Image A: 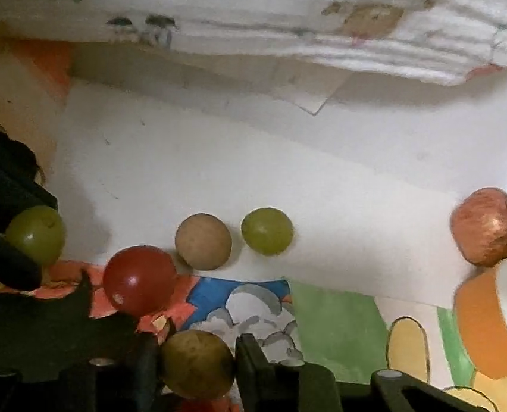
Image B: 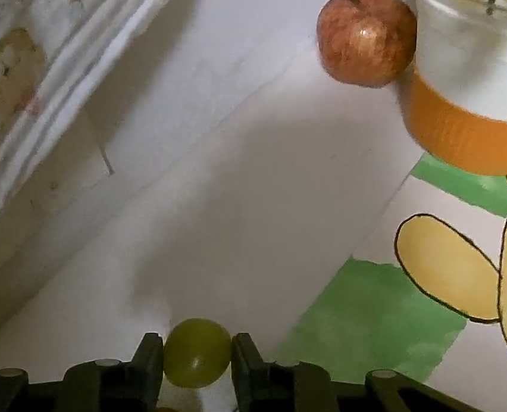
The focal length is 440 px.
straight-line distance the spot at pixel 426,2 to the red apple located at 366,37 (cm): 6.6
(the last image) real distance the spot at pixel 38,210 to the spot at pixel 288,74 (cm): 17.9
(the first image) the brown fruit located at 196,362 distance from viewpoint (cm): 13.8
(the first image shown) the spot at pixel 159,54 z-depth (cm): 25.0
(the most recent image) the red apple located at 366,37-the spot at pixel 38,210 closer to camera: spot at pixel 38,210
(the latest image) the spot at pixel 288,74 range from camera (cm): 28.6
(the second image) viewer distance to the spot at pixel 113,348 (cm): 18.4
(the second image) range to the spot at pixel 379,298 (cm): 18.6
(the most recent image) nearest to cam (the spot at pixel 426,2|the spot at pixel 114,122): spot at pixel 426,2
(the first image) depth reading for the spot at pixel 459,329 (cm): 28.3
